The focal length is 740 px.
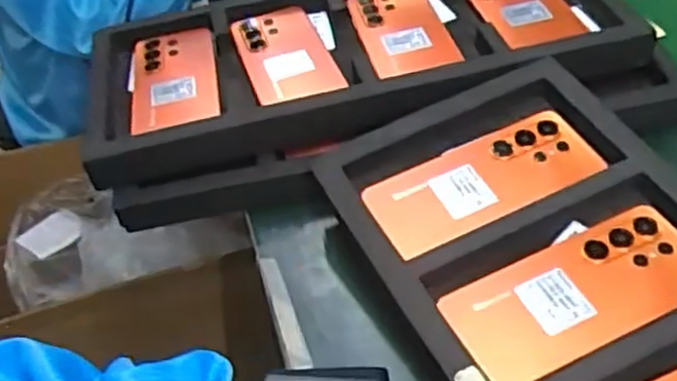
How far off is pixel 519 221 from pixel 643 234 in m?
0.081

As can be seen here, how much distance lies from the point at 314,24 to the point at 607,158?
33.6 cm

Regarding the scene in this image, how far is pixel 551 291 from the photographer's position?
18.90 inches

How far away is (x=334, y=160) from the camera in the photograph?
562mm

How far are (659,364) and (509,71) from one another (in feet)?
0.876

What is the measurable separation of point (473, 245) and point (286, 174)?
0.168 m

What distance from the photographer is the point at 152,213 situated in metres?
0.605

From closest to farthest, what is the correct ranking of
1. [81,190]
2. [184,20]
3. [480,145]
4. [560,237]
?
[560,237], [480,145], [184,20], [81,190]

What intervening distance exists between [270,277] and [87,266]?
54.0cm

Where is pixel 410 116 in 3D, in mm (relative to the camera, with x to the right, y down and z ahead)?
(57, -58, 586)

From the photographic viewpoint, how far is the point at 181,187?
1.964 feet

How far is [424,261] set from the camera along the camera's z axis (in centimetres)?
49.6

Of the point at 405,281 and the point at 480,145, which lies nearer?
the point at 405,281

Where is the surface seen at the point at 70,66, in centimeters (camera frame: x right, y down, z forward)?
(-39.6, -18.4, 109.7)

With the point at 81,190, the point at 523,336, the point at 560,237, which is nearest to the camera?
the point at 523,336

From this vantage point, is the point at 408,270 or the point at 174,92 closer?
the point at 408,270

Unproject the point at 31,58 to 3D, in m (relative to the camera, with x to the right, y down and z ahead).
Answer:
(-0.445, -0.192, 1.077)

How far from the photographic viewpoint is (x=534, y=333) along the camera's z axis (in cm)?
46.1

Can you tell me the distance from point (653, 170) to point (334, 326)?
0.251m

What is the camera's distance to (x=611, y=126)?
56.1 cm

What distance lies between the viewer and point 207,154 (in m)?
0.609

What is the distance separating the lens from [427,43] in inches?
26.85
